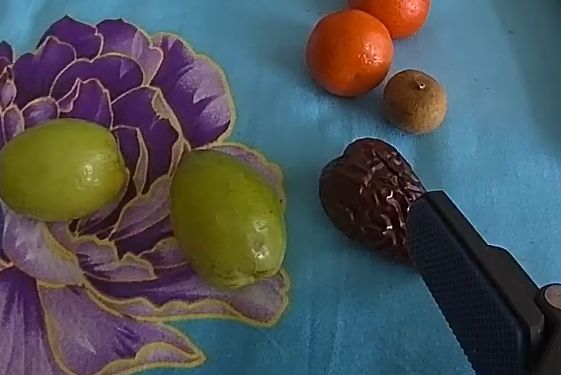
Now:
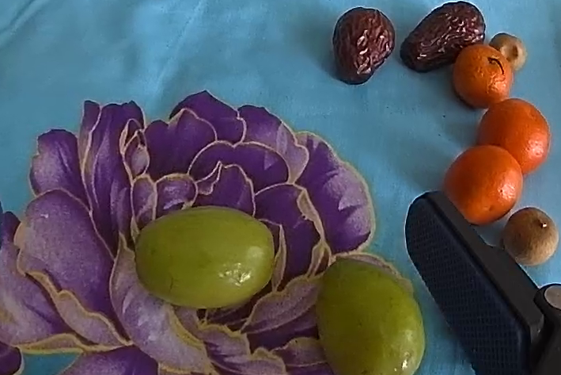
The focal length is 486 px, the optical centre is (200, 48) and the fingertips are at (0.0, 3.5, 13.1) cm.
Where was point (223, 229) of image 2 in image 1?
[59, 138]
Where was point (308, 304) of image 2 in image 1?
[170, 202]
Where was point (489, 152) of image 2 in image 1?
[344, 17]
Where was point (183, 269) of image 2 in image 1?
[28, 182]
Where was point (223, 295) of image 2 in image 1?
[74, 203]
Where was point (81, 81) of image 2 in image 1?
out of view
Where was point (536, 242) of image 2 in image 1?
[416, 106]
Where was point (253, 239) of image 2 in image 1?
[89, 143]
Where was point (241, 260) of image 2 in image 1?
[81, 165]
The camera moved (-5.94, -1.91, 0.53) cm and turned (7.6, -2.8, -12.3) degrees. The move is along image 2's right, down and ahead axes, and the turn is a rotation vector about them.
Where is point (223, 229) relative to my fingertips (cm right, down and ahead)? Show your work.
Match in image 1: (59, 138)
Lens distortion: small
Without the rotation = (59, 138) rotated by (-7.6, 2.8, 12.3) degrees = (57, 174)
Shift in x = 57 − 223 = -166 px
Pixels from centre = 57 − 200 = -143 px
Depth = (focal length × move right − pixels from centre × move ahead) / shift = (486 × (-5.94) − (-143) × 0.53) / (-166) = (-2886.84 − (-75.79)) / (-166) = -2811.05 / (-166) = 16.9 cm
Right of the camera ≈ 0.8 cm
Down from the camera ≈ 6.6 cm
Offset = (right, down, depth) − fingertips = (0.8, 6.6, 16.9) − (0.0, 3.5, 13.1) = (0.8, 3.1, 3.8) cm
If I closed now, would that point be between the fingertips? no
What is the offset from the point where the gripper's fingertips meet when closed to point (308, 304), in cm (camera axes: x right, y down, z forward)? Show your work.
Match in image 1: (170, 202)
Lens distortion: too large to triangulate
Estimated depth ≈ 16.8 cm
Right of the camera ≈ 4.2 cm
Down from the camera ≈ 9.9 cm
Offset = (right, down, depth) − fingertips = (4.2, 9.9, 16.8) − (0.0, 3.5, 13.1) = (4.2, 6.4, 3.7) cm
If I closed now, would that point be between the fingertips? no
